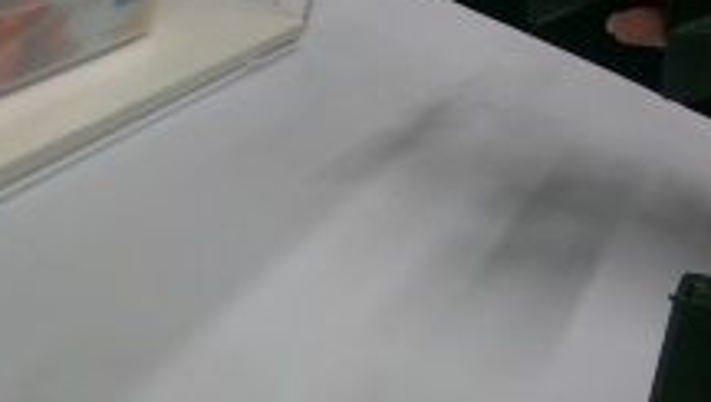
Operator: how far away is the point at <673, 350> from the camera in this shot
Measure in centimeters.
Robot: From the lens, the point at <673, 350> is about 9.0 cm away.
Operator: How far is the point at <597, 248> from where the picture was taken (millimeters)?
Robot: The point at <597, 248> is at a depth of 340 mm.
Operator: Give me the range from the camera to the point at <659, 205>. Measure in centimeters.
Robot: The point at <659, 205> is at a depth of 39.5 cm.
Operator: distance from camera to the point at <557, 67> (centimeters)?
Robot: In this image, the depth of the point at <557, 67> is roughly 51.3 cm.
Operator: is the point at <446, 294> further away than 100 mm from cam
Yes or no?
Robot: Yes.
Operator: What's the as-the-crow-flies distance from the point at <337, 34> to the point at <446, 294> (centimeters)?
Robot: The point at <337, 34> and the point at <446, 294> are 22.3 cm apart.
